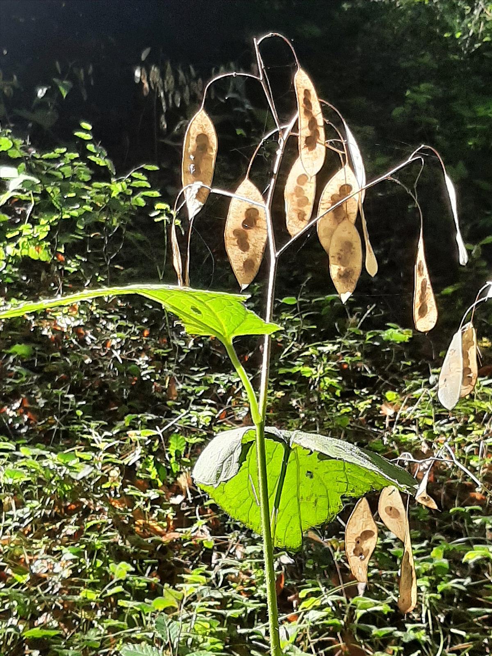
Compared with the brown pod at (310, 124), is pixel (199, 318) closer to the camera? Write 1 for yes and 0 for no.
1

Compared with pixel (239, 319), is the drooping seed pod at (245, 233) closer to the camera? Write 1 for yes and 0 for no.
0

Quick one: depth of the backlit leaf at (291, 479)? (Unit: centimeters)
49.4 centimeters.

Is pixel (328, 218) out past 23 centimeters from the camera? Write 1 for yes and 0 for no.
1

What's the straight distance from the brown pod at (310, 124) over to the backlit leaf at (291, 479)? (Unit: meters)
0.196 meters.

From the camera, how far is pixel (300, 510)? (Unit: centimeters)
50.3 centimeters.

